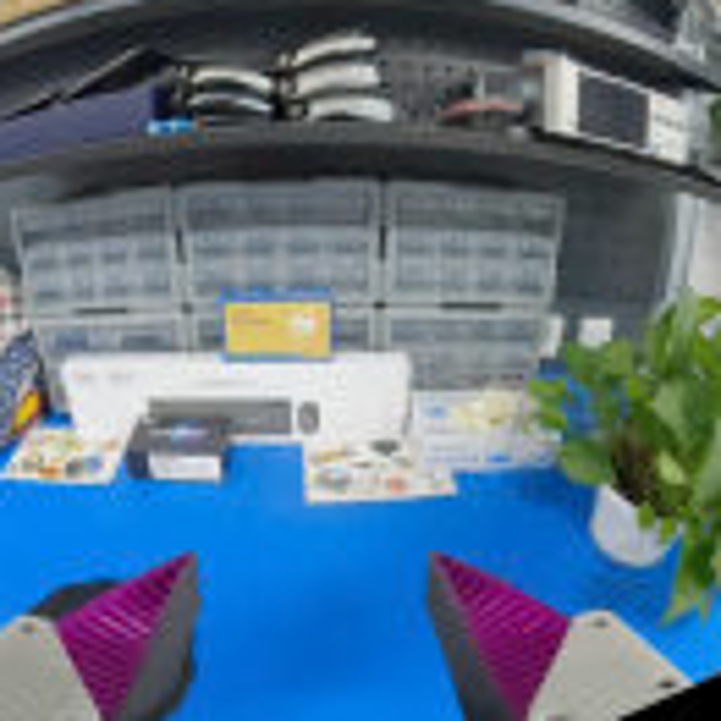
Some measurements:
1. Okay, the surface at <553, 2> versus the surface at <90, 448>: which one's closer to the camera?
the surface at <553, 2>
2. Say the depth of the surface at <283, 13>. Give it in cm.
approx. 63.7 cm
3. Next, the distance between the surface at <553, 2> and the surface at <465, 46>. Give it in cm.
approx. 22.2 cm
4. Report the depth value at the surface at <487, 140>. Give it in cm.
approx. 49.1 cm
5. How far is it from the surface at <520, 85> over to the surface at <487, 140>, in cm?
approx. 9.6 cm
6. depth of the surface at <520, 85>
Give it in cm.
approx. 48.5 cm
